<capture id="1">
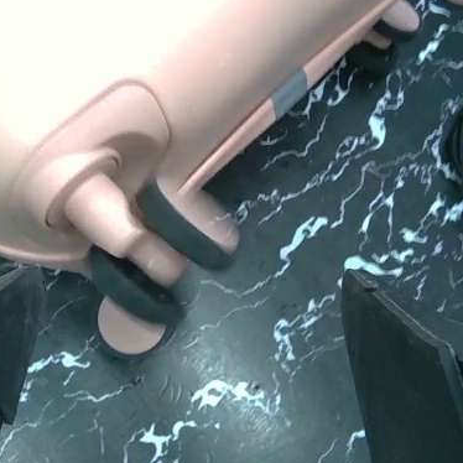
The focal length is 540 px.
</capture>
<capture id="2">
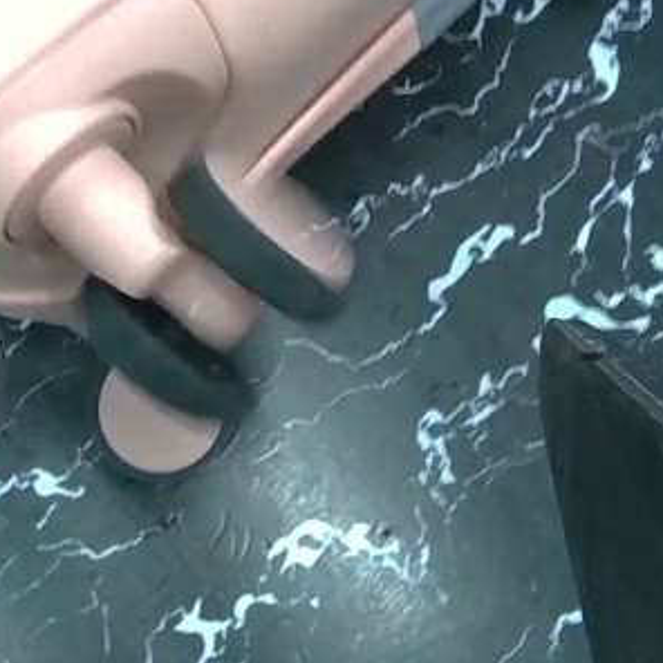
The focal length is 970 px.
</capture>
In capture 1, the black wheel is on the left.
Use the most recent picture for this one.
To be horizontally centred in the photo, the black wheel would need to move right.
